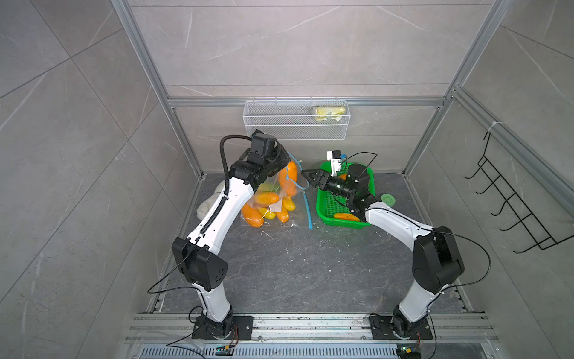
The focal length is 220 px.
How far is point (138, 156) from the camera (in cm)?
79.1
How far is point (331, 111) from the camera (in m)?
0.861
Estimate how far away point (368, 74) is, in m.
0.852
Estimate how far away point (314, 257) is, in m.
0.916
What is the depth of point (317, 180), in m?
0.722
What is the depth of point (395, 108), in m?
0.980
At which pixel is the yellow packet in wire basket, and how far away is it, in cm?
(319, 110), 87.1 cm
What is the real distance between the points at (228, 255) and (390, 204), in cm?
78.0
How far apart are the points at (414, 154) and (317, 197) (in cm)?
60.1
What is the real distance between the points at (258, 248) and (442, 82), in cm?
103.3
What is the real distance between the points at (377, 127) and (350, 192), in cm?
52.1
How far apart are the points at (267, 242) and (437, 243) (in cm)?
63.8
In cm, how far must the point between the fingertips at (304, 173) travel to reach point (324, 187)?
10.8
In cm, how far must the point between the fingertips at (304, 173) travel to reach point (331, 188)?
12.2
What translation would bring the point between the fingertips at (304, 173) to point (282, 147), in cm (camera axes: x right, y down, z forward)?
-7.8, -7.3, -11.1
